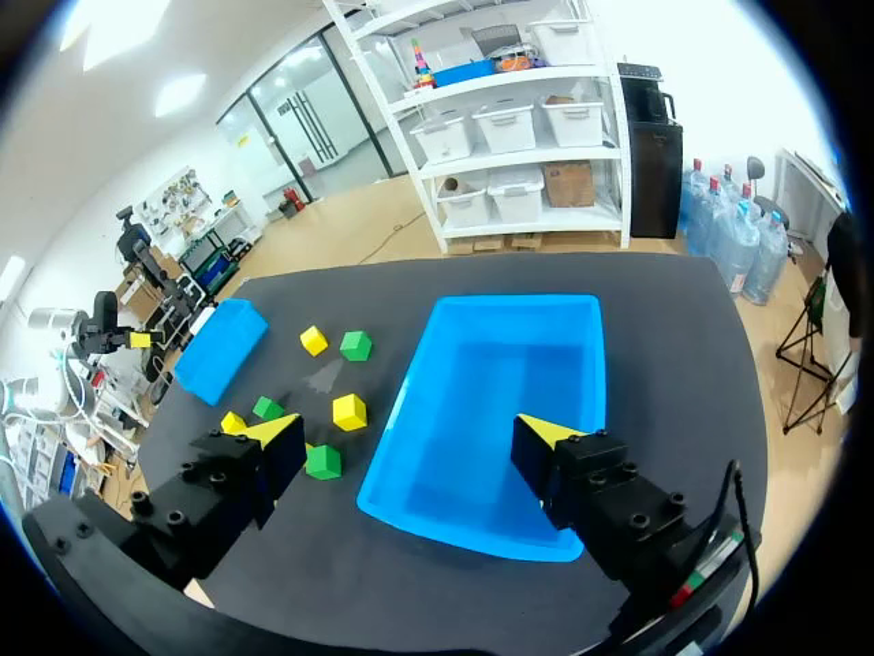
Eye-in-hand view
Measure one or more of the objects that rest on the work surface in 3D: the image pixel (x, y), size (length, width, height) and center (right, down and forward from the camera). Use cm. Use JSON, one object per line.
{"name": "green cube", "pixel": [355, 346], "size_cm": [3.1, 3.0, 3.0], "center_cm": [-10.9, 3.0, 39.2]}

